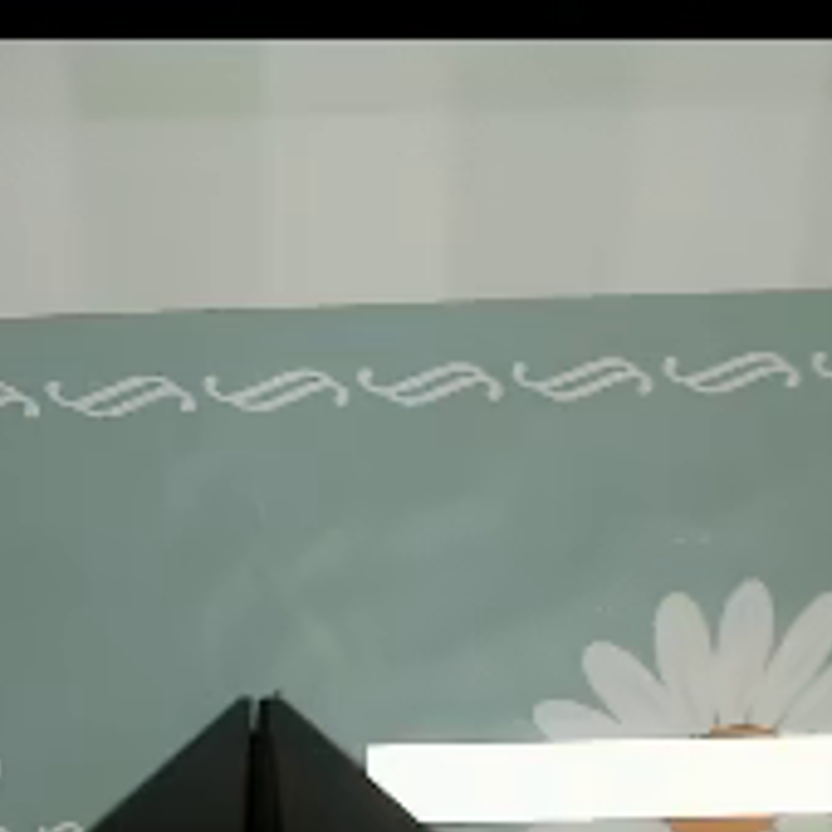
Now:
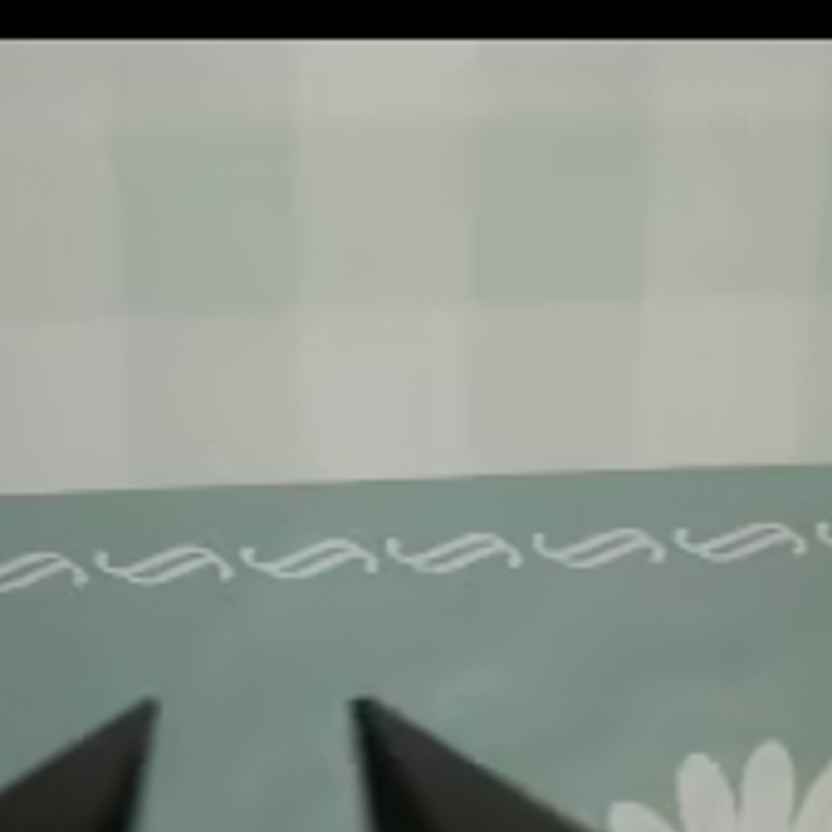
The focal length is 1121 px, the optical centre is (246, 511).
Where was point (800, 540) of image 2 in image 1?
[794, 372]
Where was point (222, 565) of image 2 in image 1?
[184, 396]
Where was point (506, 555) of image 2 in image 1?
[485, 386]
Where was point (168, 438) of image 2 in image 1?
[124, 256]
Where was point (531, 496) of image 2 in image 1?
[513, 323]
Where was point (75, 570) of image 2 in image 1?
[26, 402]
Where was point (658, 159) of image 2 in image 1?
out of view
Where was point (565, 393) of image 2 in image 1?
[553, 209]
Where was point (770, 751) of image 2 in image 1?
[751, 590]
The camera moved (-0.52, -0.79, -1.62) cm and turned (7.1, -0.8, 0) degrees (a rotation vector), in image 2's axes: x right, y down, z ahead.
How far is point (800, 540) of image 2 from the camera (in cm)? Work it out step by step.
In image 1: (794, 372)
Lens distortion: small
Without the rotation = (794, 372) rotated by (-7.1, 0.8, 0) degrees = (809, 511)
Disparity in y = 511 - 540 = -29 px
Pixels from centre = 511 - 511 = 0 px
Depth = (focal length × move down - pixels from centre × move ahead) / disparity = (1121 × (-0.79) - 0 × (-1.62)) / (-29) = (-885.59 - 0) / (-29) = -885.59 / (-29) = 30.5 cm
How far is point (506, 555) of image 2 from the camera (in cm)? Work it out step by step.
In image 1: (485, 386)
Lens distortion: small
Without the rotation = (485, 386) rotated by (-7.1, 0.8, 0) degrees = (500, 525)
Disparity in y = 525 - 555 = -30 px
Pixels from centre = 525 - 511 = 14 px
Depth = (focal length × move down - pixels from centre × move ahead) / disparity = (1121 × (-0.79) - 14 × (-1.62)) / (-30) = (-885.59 - (-22.68)) / (-30) = -862.91 / (-30) = 28.8 cm
